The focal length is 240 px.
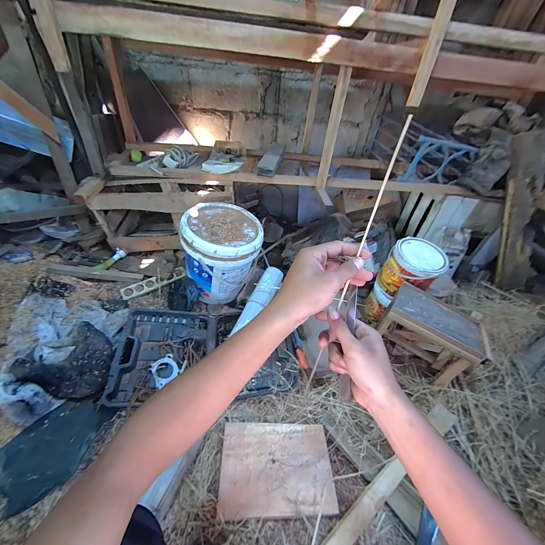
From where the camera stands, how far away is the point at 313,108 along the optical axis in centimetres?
116.1

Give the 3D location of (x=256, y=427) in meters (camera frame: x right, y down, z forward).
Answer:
(-0.046, 0.436, 0.680)

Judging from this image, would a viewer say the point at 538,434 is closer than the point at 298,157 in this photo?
Yes

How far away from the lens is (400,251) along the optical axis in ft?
2.825

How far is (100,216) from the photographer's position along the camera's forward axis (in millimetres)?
1080

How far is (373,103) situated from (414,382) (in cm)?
141.3

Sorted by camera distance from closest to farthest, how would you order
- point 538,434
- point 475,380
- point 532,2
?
point 538,434, point 475,380, point 532,2

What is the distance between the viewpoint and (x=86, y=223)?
1233 millimetres

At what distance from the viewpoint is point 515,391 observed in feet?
2.415

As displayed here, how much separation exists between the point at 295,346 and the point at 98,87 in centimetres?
144.8

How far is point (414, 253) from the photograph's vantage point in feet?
2.821

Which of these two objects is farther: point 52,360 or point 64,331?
point 64,331

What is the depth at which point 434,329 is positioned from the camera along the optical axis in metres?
0.716

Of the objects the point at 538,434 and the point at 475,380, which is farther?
the point at 475,380

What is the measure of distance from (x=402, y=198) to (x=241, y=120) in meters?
1.030

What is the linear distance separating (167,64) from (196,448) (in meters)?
1.609

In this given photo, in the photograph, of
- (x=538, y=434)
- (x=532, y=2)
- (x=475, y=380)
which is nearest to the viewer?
(x=538, y=434)

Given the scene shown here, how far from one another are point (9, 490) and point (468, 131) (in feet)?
6.629

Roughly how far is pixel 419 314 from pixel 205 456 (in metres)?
0.732

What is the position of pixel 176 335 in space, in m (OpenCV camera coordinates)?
(-0.345, 0.227, 0.865)

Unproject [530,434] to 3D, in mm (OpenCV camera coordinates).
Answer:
(670, 421, 628)

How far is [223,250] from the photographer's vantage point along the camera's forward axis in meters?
0.818

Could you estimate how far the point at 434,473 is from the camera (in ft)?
0.840
